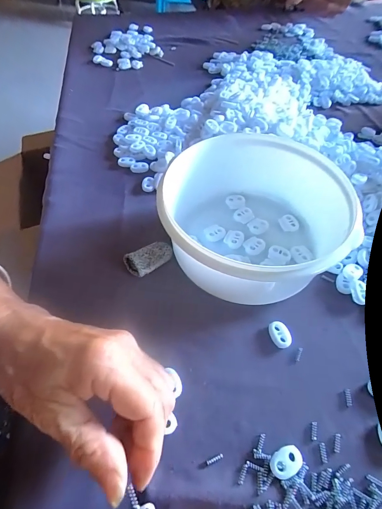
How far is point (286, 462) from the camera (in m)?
0.19
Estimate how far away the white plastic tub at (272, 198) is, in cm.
27.2
